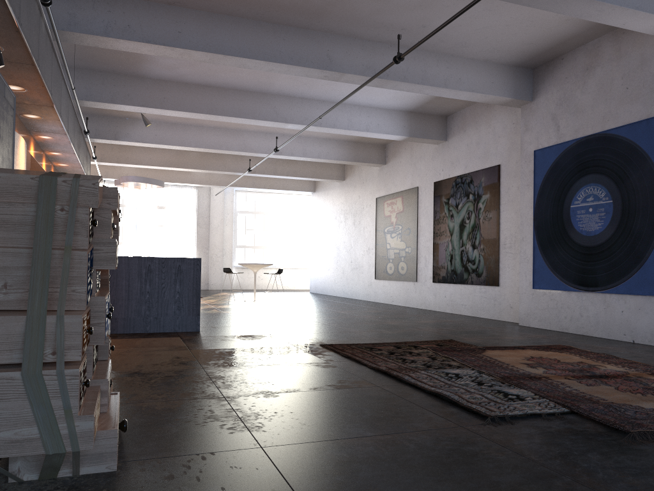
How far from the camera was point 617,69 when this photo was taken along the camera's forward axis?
722cm

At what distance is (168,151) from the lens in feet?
49.4

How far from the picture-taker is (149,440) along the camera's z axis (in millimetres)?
2745

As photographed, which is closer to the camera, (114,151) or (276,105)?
(276,105)

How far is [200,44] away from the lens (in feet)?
22.6

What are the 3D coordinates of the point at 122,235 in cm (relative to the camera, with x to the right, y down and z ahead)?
(-803, -78, 1991)

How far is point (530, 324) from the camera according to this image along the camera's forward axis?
8.67m

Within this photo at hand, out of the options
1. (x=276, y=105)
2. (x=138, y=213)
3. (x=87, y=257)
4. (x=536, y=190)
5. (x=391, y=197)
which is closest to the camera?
(x=87, y=257)

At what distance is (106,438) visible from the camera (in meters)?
2.33

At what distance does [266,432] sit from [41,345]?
4.06 feet

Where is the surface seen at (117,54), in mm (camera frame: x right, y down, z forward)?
(-3459, -3009, 8356)

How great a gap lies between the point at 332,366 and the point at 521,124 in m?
5.82

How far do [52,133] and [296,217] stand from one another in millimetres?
14530

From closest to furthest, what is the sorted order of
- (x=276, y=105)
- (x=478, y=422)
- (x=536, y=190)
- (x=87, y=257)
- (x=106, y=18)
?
(x=87, y=257) < (x=478, y=422) < (x=106, y=18) < (x=536, y=190) < (x=276, y=105)

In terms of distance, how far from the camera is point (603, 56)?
744cm

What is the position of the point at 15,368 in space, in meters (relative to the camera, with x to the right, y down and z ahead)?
(-1.23, 0.40, 2.07)

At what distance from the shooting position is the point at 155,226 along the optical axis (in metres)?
20.3

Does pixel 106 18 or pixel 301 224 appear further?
pixel 301 224

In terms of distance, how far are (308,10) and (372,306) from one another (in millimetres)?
7304

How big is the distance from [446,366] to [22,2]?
15.1 feet

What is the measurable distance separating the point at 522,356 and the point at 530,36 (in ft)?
14.6

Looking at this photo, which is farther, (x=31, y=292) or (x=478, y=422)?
(x=478, y=422)

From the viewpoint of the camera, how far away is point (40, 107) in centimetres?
672
